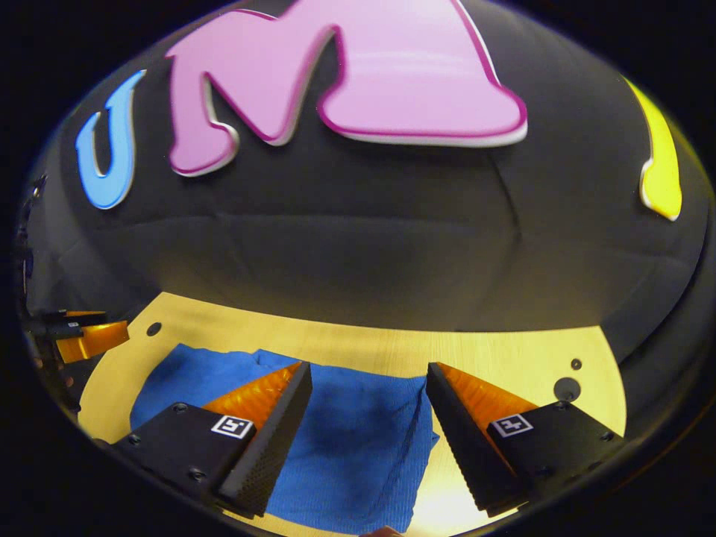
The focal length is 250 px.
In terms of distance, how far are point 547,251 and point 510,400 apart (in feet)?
0.647

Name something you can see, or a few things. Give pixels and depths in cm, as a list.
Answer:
- table [512,358]: 28.2 cm

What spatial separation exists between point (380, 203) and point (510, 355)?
31.5cm

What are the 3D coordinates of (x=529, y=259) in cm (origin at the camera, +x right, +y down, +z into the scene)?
(18.7, -1.3, 21.1)

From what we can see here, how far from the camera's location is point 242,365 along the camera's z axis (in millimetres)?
328

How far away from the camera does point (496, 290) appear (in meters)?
0.261

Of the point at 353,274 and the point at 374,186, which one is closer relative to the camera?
the point at 374,186

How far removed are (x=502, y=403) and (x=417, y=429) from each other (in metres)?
0.189

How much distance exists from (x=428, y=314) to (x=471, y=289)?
0.083m

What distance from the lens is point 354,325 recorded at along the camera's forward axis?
398 mm

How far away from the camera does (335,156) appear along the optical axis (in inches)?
6.88

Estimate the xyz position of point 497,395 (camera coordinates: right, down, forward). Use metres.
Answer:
(0.070, 0.071, 0.088)

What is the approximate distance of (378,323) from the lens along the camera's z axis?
0.373 m

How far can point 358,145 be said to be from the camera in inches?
6.45

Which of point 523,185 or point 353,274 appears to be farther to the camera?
point 353,274

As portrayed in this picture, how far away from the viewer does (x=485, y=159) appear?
0.485 feet

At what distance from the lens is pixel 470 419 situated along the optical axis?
0.240 feet
